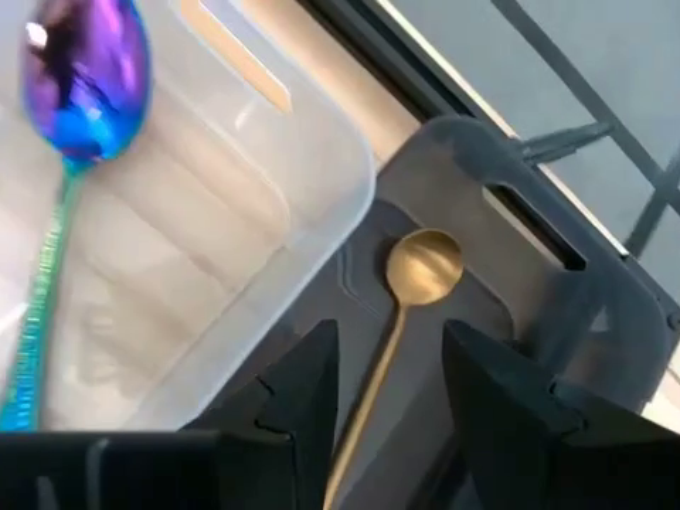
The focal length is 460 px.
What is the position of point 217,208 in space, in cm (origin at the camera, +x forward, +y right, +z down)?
(20.8, -5.5, -2.1)

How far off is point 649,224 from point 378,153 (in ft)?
4.862

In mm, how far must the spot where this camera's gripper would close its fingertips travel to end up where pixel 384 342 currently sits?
120

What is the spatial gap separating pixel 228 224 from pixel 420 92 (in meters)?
0.118

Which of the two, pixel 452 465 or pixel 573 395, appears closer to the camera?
pixel 573 395

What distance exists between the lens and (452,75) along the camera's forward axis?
23.8 cm

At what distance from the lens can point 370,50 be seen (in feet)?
0.759

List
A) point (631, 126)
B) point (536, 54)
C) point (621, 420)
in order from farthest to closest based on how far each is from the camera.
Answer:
point (631, 126) → point (536, 54) → point (621, 420)

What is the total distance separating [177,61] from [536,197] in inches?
6.93

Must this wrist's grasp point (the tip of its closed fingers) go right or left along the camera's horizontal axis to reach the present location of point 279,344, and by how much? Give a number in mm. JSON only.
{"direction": "left", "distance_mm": 41}

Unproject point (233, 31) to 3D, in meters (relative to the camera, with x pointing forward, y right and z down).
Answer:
(0.219, -0.051, -0.106)

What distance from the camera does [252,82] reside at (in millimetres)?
219

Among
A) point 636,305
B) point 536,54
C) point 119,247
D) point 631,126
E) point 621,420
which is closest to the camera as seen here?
point 621,420

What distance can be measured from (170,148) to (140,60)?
4.2cm

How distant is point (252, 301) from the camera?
0.685ft

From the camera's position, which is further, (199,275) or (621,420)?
(199,275)

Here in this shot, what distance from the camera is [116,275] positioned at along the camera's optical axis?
0.634ft

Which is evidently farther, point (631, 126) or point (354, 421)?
point (631, 126)

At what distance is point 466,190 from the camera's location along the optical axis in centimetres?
24.8

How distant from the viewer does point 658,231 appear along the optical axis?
54.71 inches

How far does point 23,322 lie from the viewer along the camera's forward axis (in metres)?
0.181

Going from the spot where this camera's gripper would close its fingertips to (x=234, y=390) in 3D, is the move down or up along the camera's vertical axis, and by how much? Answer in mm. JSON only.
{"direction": "down", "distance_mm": 41}

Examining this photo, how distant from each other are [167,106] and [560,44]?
146.9 centimetres

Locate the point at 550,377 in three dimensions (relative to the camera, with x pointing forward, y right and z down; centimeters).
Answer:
(7.5, 3.5, 2.0)

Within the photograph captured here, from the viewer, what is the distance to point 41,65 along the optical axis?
15.7cm

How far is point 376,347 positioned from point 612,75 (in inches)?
61.59

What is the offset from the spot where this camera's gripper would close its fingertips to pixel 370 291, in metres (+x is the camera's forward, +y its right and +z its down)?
(0.118, 0.001, -0.001)
